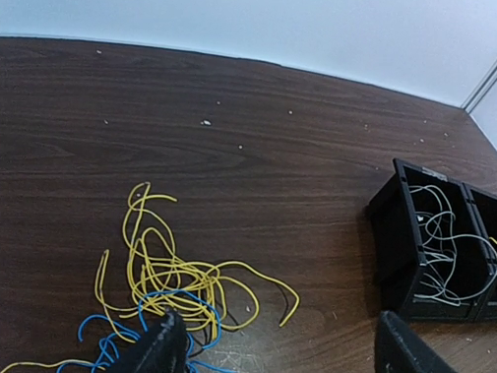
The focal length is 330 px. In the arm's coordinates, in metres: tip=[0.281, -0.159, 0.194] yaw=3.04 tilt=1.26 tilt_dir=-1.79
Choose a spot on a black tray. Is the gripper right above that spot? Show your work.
Black tray: pixel (392, 248)
Spot straight below the gripper: below the picture
Offset right in the picture ≈ 0.183 m
Offset up in the picture ≈ 0.148 m
Picture right, in the arm's axes = (cos(yaw), sin(yaw)) = (cos(3.04), sin(3.04)) = (-0.995, 0.101)
Picture up, in the arm's axes = (-sin(yaw), cos(yaw)) = (-0.101, -0.995)
Move = offset right × picture right + offset up × picture up = 0.183 × (-0.995, 0.101) + 0.148 × (-0.101, -0.995) = (-0.197, -0.129) m
Target = tip + move = (0.281, -0.159) + (-0.197, -0.129) = (0.084, -0.288) m
Length of the move = √((-0.197)² + (-0.129)²) = 0.235 m
Lined up (within 0.02 m)? 0.235 ≥ 0.02, so no
